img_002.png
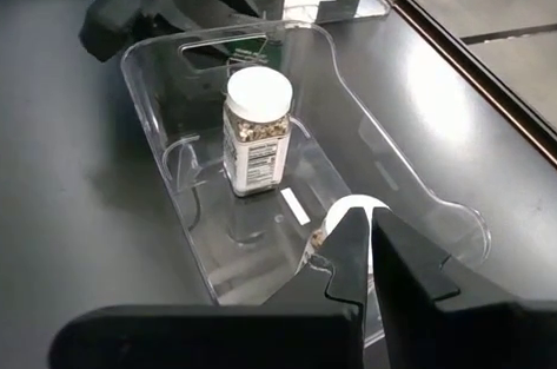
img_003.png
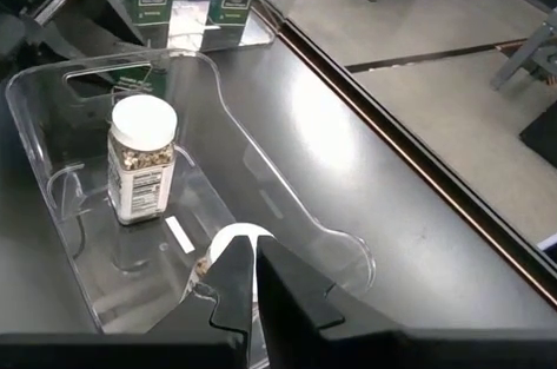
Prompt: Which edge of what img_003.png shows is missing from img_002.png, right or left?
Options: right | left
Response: right

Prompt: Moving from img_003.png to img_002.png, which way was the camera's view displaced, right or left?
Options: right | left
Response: left

